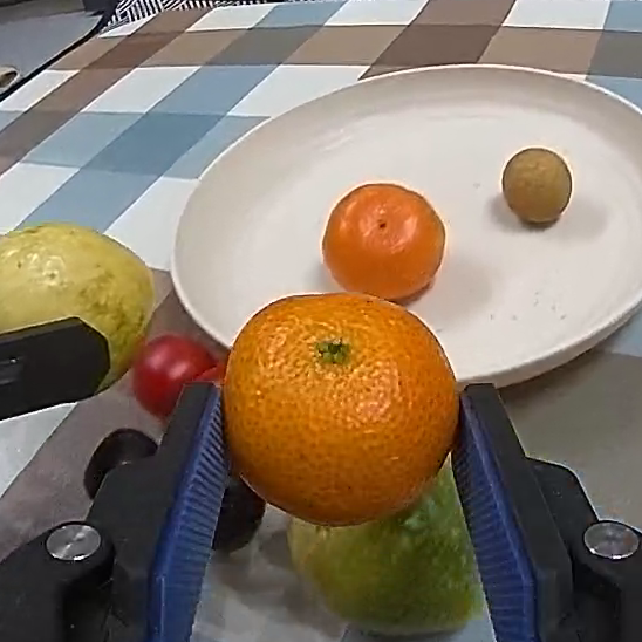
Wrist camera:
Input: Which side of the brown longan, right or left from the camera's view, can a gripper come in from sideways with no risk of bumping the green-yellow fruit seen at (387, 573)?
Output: right
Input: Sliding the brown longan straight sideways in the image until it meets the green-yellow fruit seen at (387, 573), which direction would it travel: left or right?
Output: left
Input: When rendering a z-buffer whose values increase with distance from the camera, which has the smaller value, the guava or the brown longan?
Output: the guava
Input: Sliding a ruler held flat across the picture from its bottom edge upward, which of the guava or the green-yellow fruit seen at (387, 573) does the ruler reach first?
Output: the green-yellow fruit
